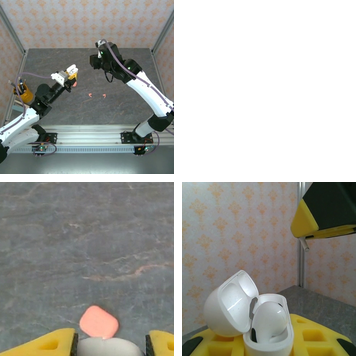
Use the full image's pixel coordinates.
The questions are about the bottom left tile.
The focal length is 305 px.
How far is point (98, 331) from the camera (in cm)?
46.3
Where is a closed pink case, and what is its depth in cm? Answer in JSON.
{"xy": [99, 320], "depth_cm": 47.2}
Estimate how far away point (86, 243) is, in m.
0.580
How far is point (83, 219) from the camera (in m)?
0.614
